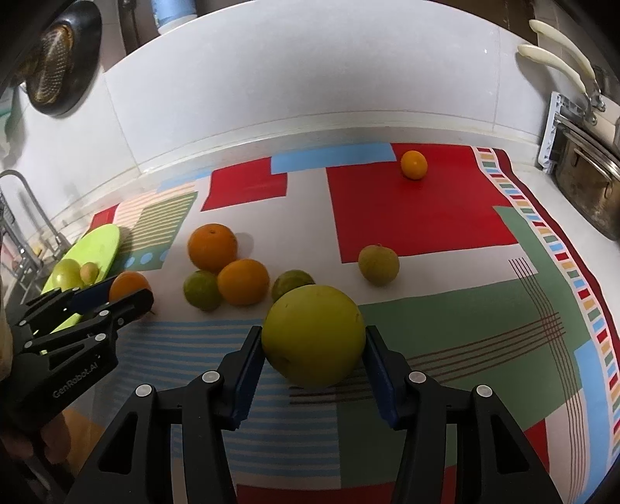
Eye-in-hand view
> the yellow-green fruit at pixel [313, 336], width
Give it in mm.
44mm.
> depth from camera for the yellow-green fruit at pixel [313, 336]
Give it in mm.
89mm.
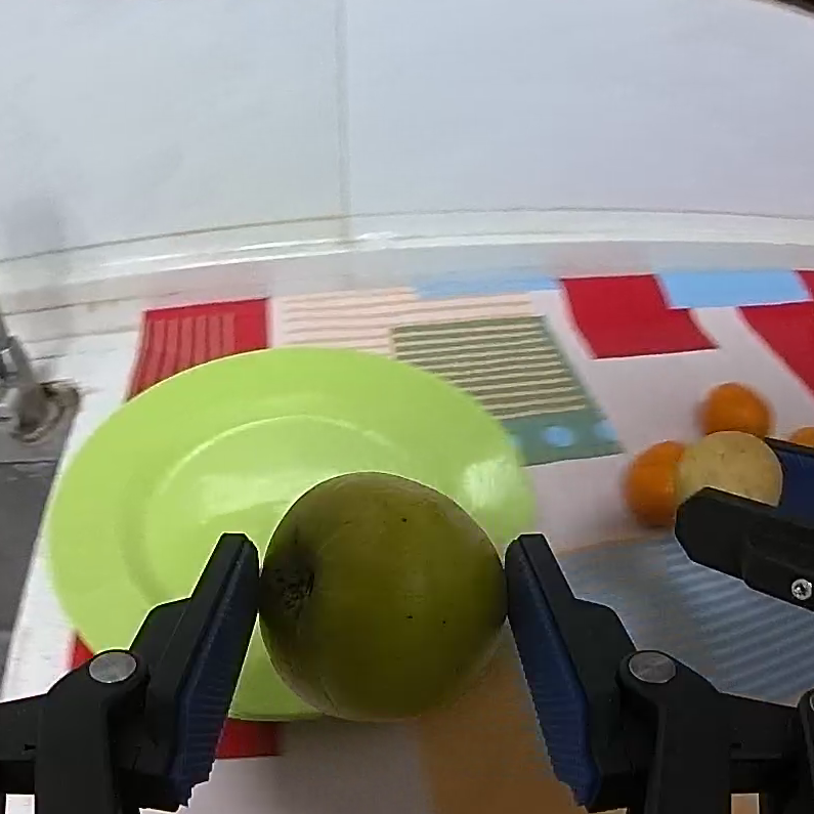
> the large green fruit, width
Give it in mm.
45mm.
> depth from camera for the large green fruit
Give it in mm.
99mm.
